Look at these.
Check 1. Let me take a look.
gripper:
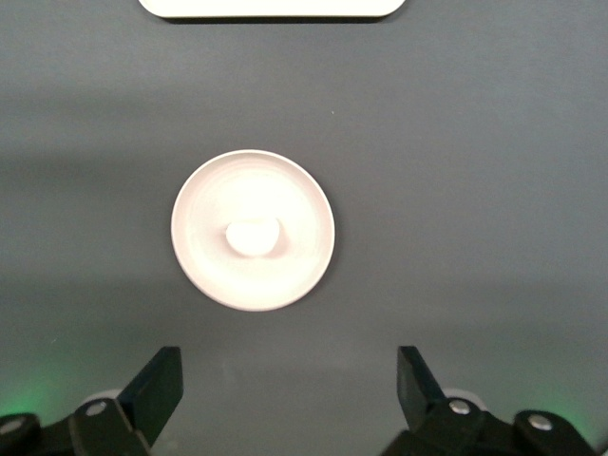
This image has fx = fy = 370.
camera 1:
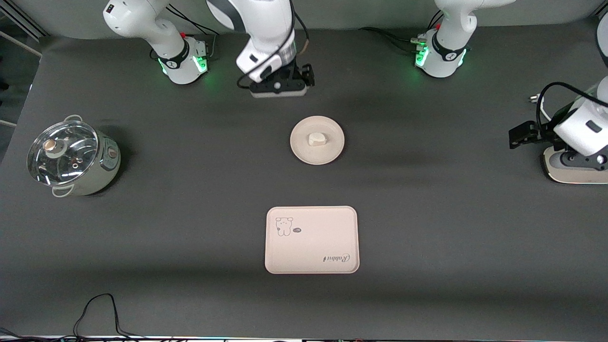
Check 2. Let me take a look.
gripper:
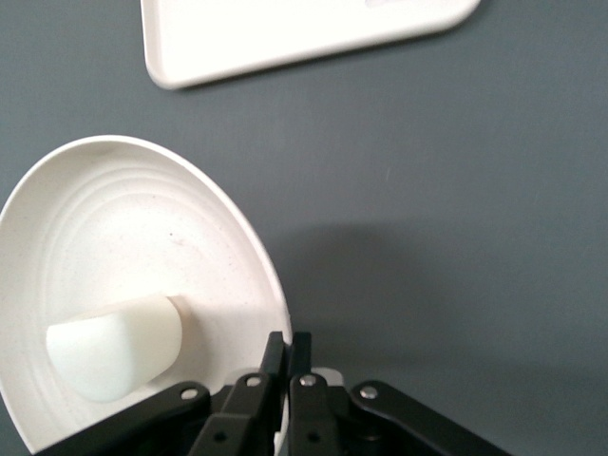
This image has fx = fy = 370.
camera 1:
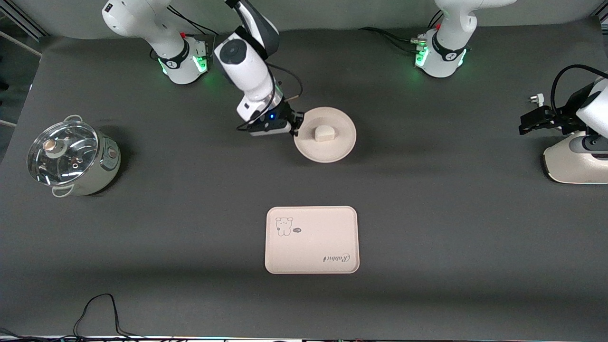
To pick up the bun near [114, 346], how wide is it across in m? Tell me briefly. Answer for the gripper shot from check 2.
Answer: Just about 0.037 m.
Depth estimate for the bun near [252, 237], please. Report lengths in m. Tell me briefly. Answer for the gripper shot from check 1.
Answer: Around 0.423 m.
